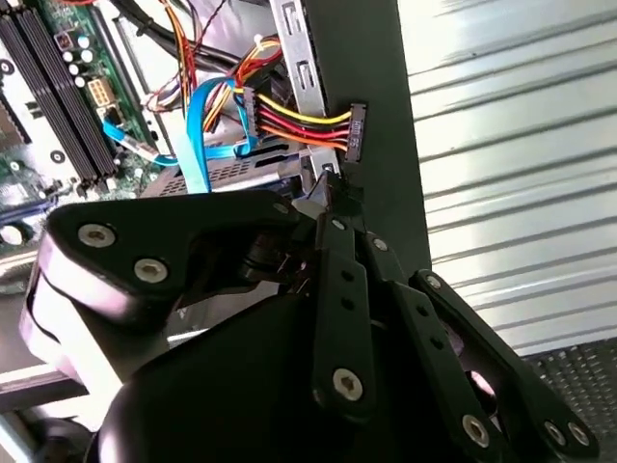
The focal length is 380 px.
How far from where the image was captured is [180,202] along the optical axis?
0.09 meters

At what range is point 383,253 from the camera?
12.8 cm

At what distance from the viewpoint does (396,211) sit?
19.0 cm

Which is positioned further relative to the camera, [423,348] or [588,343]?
[588,343]

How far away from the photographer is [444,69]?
0.32m

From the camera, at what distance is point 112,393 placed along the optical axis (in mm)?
64

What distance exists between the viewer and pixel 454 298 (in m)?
0.12

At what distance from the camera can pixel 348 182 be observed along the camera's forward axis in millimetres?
164

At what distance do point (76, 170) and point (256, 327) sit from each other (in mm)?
319

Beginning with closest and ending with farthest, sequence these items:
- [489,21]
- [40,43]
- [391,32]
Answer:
[391,32] → [40,43] → [489,21]

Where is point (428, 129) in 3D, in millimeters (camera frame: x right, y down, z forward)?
(110, -90, 344)

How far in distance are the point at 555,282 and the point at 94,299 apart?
48.3cm

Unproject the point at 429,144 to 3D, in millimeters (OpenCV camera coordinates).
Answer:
(113, -79, 351)

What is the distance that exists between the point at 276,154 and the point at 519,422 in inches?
7.65

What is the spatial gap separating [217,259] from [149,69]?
0.26 m

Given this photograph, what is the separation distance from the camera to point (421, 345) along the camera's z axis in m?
0.08

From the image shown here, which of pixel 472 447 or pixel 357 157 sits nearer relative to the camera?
pixel 472 447

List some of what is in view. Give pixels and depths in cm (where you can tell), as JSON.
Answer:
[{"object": "flat blue cable", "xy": [197, 125]}, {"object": "black power connector", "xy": [355, 130], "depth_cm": 15.6}]
